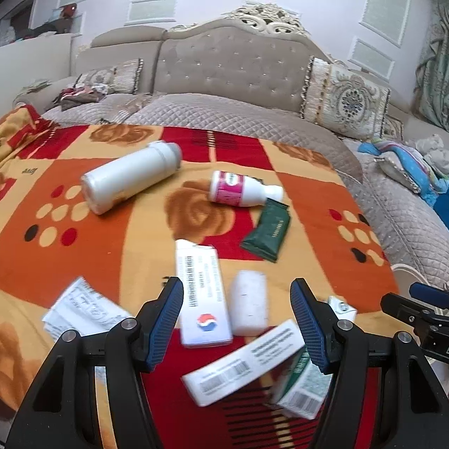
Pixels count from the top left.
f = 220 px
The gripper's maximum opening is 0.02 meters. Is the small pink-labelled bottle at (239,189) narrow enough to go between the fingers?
No.

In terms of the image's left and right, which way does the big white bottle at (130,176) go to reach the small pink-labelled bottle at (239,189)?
Right.

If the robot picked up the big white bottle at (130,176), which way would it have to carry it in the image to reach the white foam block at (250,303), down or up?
Down.

